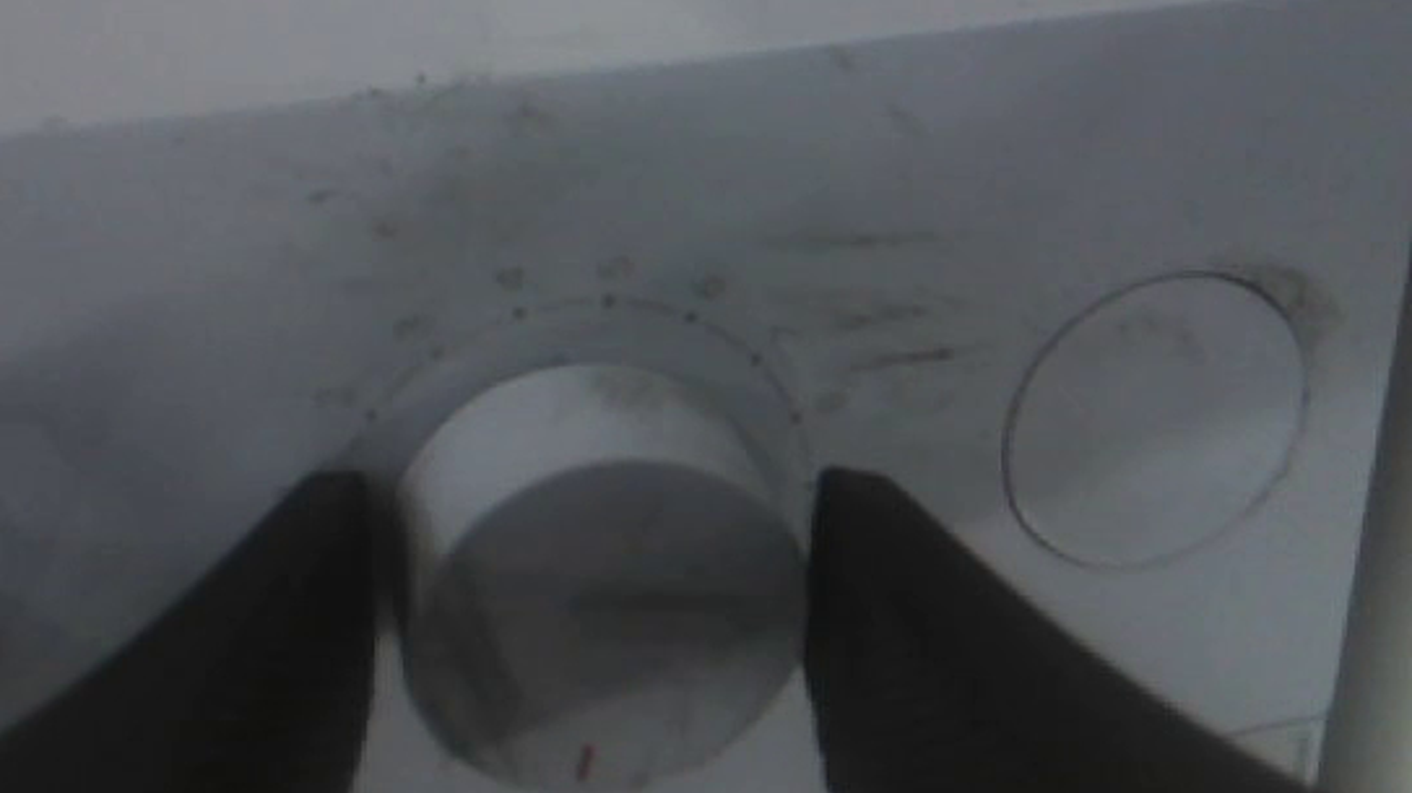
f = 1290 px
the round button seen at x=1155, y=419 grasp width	3.5 centimetres.
